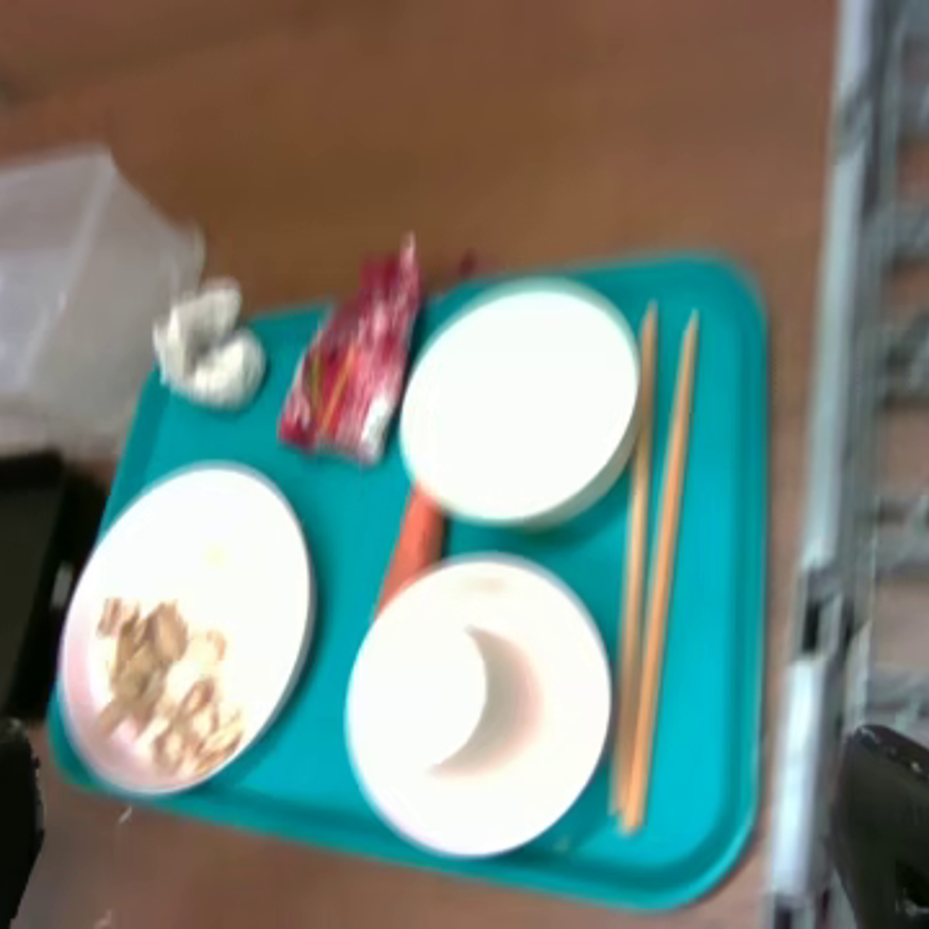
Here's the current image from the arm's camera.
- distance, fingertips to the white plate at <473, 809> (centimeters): 26.4
